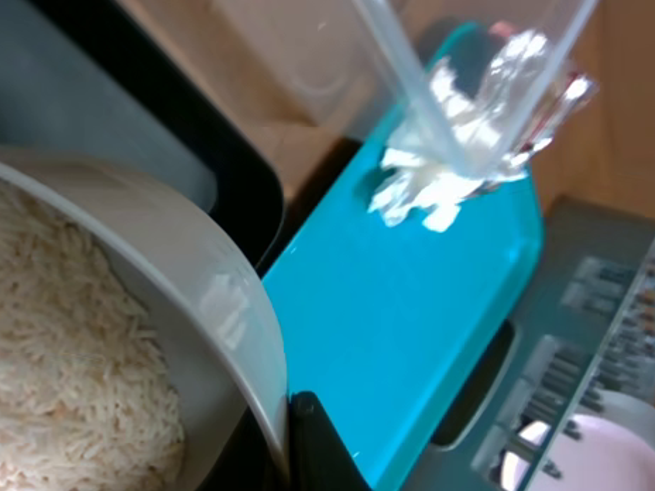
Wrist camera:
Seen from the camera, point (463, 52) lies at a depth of 29 cm.
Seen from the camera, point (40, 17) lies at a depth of 15 cm.
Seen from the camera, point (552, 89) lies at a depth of 33 cm.
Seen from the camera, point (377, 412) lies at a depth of 40 cm.
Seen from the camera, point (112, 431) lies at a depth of 11 cm.
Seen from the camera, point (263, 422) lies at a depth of 7 cm.
